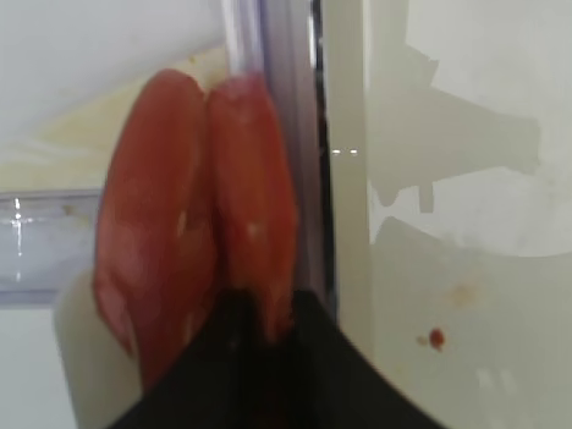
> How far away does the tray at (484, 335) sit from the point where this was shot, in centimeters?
approx. 16.6 cm
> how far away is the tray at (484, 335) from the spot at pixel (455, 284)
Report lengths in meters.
approx. 0.018 m
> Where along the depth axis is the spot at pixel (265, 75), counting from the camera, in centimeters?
approx. 14.5 cm
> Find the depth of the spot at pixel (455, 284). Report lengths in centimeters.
approx. 16.1 cm
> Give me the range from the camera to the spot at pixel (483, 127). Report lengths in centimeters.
approx. 14.5 cm
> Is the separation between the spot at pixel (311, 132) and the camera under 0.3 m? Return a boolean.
true
